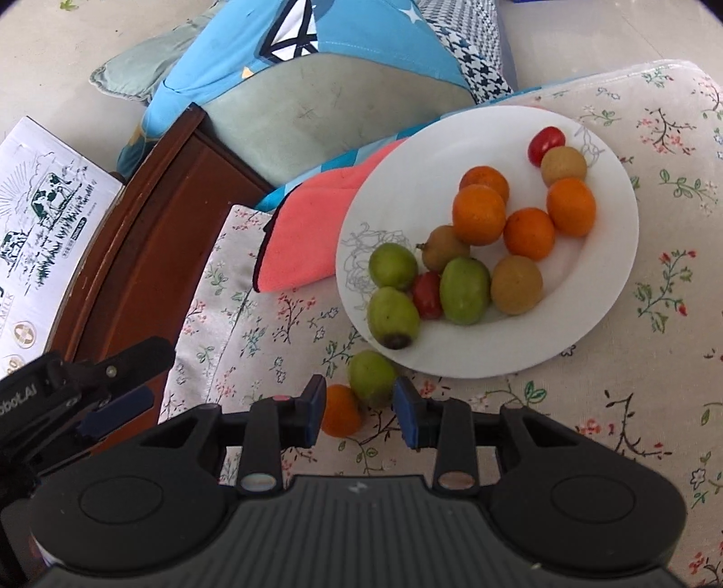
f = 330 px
Question: Ranking the plate at (606,289) and the green fruit at (373,377) by distance from the camera, which comes out farther?
Answer: The green fruit

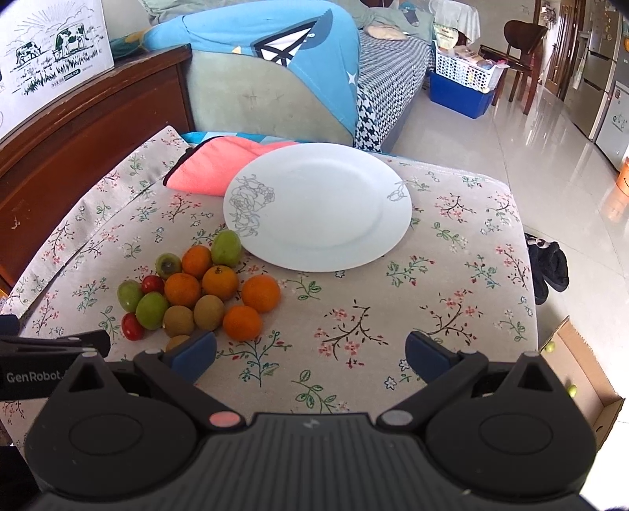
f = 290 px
Question: Ranking the sofa at (275,90) and the pink padded mitt at (212,167) by distance from the camera, which comes out farther?
Answer: The sofa

